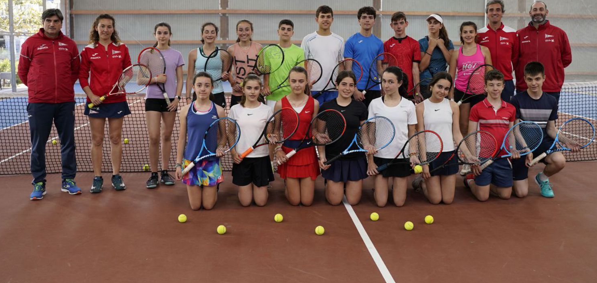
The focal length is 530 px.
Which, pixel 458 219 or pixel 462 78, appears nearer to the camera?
pixel 458 219

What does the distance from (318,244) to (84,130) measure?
6774mm

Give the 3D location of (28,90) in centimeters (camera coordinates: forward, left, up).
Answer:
(468, 237, 44)

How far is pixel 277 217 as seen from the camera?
4.04 m

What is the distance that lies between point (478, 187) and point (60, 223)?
342 cm

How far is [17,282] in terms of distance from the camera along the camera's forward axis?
303 cm

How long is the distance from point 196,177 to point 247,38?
1477 millimetres

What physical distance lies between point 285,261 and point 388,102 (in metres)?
1.77

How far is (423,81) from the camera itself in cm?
507

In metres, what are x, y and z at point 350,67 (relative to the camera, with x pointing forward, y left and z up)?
(5.00, -0.49, 0.70)

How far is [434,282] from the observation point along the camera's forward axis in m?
3.01

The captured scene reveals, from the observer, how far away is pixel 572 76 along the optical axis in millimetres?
13818

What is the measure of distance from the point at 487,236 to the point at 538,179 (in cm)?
141

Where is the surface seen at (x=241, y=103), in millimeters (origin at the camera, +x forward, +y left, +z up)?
(4475, 476, 318)

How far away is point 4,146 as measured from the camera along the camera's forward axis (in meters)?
7.27

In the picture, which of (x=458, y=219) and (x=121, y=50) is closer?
(x=458, y=219)

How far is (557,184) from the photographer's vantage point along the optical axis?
16.8 feet

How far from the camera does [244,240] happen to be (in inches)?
145

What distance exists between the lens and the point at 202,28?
16.2 feet

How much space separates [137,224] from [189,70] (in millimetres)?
1751
